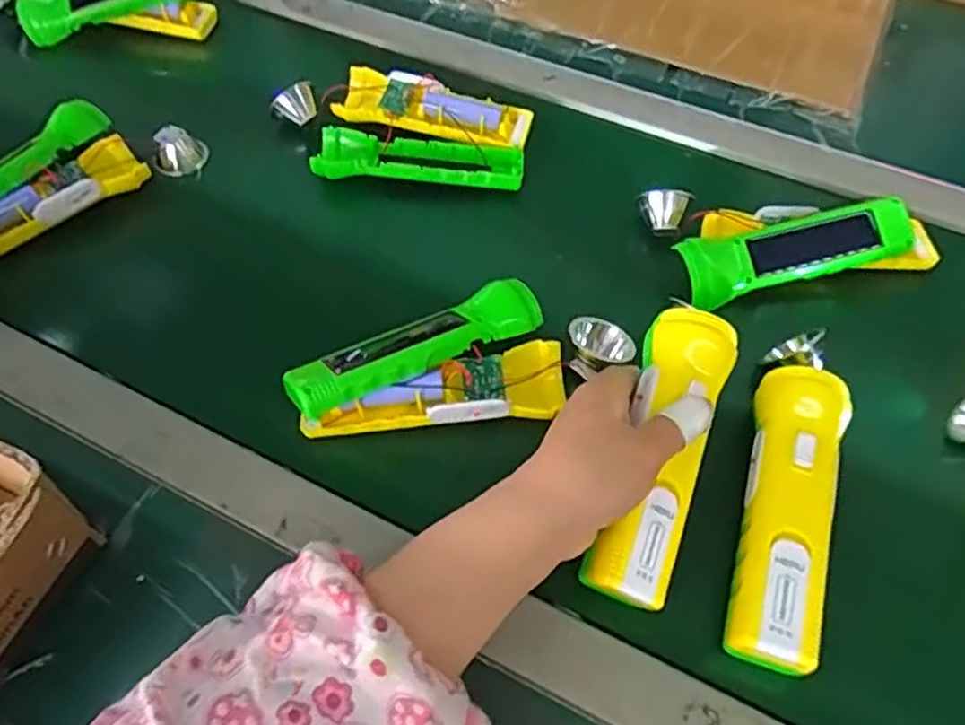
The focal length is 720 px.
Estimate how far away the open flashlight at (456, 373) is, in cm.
43.8
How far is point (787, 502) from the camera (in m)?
0.38
